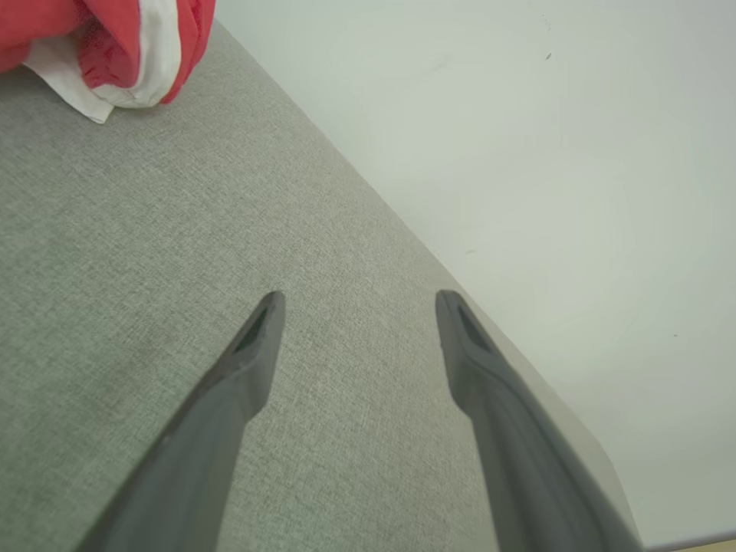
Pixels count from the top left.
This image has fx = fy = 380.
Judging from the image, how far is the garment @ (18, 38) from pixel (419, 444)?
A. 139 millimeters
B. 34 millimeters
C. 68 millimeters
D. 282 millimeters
D

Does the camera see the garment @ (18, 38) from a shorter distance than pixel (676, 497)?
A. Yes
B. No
A

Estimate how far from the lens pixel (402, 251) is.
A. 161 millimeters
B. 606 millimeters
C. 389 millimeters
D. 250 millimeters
C

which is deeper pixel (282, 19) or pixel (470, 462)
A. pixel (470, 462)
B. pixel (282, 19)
B

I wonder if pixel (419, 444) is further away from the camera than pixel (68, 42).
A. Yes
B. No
A

